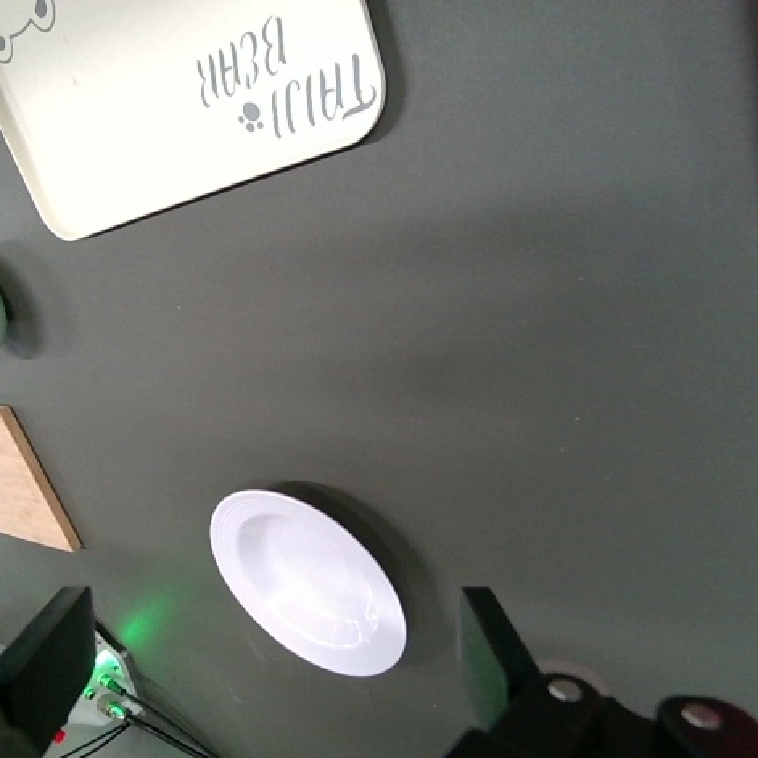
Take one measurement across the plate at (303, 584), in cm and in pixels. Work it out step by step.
Physical size ≈ 21.6 cm
Edge pixels: (225, 499), (392, 666)
Apparent size = √((392 - 225)² + (666 - 499)²) = 236 px
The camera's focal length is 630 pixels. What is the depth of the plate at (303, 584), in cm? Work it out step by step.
Depth = focal length · physical size / apparent size = 630 · 21.6 / 236 = 57.7 cm
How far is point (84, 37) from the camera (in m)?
0.469
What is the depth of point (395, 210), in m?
0.394
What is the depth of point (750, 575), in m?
0.375
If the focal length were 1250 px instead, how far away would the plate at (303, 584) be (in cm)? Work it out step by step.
Depth = focal length · physical size / apparent size = 1250 · 21.6 / 236 = 114.4 cm
